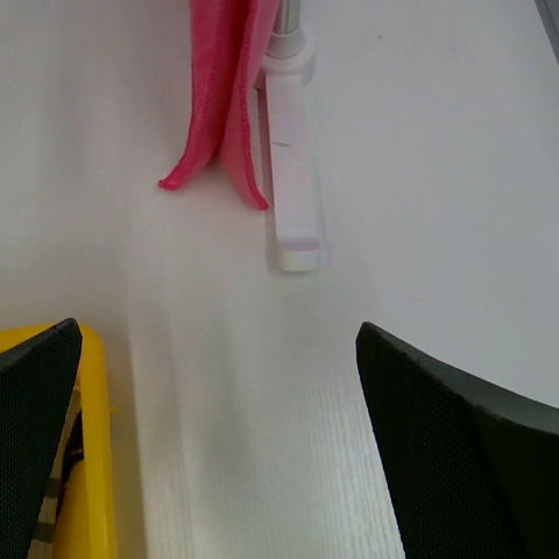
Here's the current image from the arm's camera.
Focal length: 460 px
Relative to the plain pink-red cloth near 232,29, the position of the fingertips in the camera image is lower.
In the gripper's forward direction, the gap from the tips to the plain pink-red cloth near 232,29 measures 128mm.
